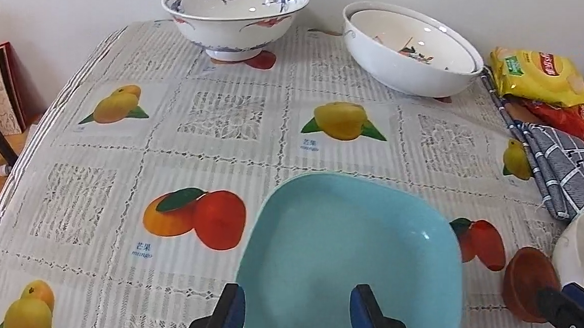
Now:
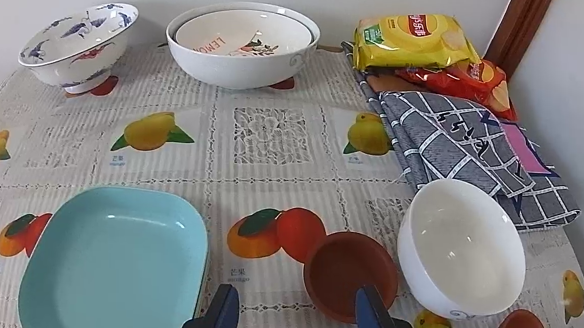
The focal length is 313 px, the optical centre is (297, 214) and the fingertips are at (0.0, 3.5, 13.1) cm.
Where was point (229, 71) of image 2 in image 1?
[415, 76]
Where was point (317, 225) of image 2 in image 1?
[498, 238]
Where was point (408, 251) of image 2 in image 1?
[571, 273]
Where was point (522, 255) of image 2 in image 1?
out of view
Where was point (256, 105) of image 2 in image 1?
[433, 115]
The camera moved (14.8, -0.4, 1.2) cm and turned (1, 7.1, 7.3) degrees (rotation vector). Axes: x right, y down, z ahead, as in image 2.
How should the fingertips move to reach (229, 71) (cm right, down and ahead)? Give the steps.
Same point in image 1: (415, 76)
Lens distortion: too large to triangulate
Estimated depth ~ 30.2 cm
Right of the camera ~ -7.2 cm
Down from the camera ~ -15.2 cm
From the fingertips = (right, down, depth) - fingertips = (-7.2, -15.2, 30.2) - (0.0, 3.5, 13.1) = (-7.2, -18.7, 17.1) cm
Is that point where the fingertips would close? no
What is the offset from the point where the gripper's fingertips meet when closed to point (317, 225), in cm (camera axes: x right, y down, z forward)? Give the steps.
Same point in image 1: (498, 238)
Lens distortion: too large to triangulate
Estimated depth ~ 27.0 cm
Right of the camera = (x - centre x) * depth / focal length = (317 - 297) * 27.0 / 313 = 1.7 cm
Down from the camera = (y - centre y) * depth / focal length = (225 - 214) * 27.0 / 313 = 0.9 cm
From the fingertips = (right, down, depth) - fingertips = (1.7, 0.9, 27.0) - (0.0, 3.5, 13.1) = (1.7, -2.6, 13.9) cm
Is that point where the fingertips would close? no
